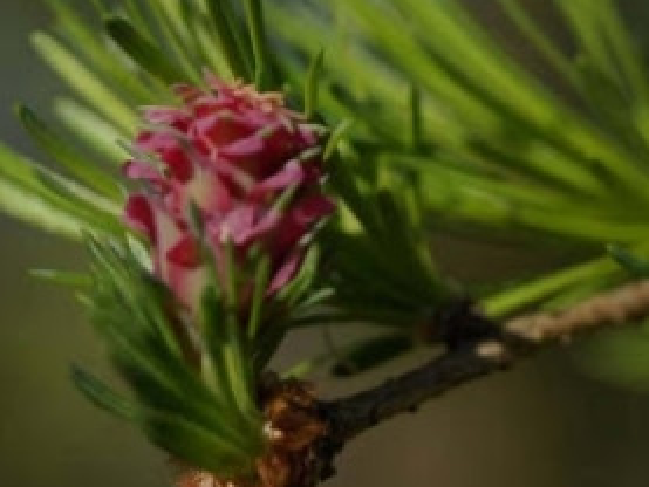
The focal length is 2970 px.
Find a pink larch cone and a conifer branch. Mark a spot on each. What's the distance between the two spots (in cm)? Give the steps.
Pink larch cone: pixel (226, 190), depth: about 15.4 cm
Conifer branch: pixel (493, 352), depth: about 17.1 cm
Offset in the image plane: about 1.7 cm
Depth offset = 17.1 - 15.4 = 1.7 cm
Total distance = sqrt(offset in the image plane^2 + depth offset^2) = sqrt(1.7^2 + 1.7^2) = 2.4 cm
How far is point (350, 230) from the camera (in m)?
0.176
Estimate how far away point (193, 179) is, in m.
0.154
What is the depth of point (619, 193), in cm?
19.0
